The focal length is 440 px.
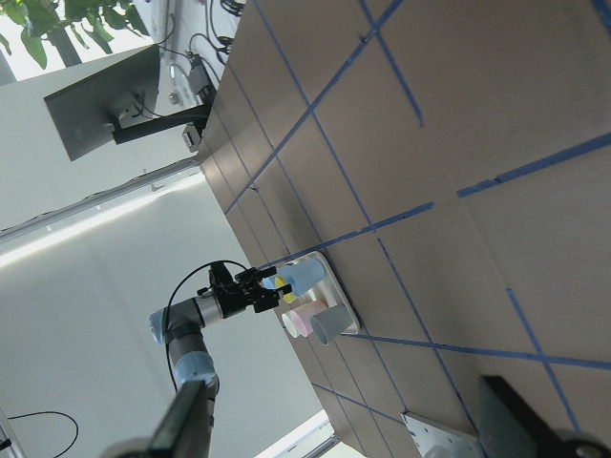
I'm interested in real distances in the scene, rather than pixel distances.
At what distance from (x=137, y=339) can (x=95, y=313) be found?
0.876 feet

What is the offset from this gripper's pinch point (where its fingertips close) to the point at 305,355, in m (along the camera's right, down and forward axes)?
(-0.021, 0.390, 1.413)

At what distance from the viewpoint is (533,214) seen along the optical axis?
1.615 ft

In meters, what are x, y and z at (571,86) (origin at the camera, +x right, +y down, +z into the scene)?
(0.236, -0.128, 0.396)

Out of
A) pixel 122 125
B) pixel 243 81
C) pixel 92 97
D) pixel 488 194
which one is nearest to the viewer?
pixel 488 194

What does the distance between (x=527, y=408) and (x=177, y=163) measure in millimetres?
1634

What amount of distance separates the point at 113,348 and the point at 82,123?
1593mm

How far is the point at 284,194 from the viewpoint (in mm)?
1089

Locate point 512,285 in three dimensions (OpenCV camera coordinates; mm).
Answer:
(261, 72, 567)

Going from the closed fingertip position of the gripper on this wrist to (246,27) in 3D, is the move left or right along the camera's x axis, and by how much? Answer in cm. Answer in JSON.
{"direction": "left", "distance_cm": 13.1}

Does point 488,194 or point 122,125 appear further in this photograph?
point 122,125

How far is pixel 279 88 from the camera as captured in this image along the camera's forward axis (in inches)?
34.26

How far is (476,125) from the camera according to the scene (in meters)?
0.51

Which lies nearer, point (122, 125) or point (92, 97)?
point (92, 97)

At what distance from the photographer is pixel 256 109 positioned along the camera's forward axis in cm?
100.8

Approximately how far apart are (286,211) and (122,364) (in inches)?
71.84

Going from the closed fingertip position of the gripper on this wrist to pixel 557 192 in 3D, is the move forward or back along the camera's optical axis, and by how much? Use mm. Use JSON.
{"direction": "forward", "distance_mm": 295}

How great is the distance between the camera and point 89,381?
238.1cm

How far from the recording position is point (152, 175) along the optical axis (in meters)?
1.60

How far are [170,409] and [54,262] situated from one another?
265.1 cm

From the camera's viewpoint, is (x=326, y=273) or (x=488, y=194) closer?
(x=488, y=194)

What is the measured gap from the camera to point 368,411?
4.084 feet

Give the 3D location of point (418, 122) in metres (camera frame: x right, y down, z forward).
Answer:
(0.146, -0.140, 0.583)

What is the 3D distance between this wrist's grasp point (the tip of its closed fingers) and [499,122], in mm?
410

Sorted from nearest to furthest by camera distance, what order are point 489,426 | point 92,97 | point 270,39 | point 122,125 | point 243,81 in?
point 489,426 < point 270,39 < point 243,81 < point 92,97 < point 122,125

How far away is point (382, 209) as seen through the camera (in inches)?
29.42

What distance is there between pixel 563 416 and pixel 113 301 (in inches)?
93.42
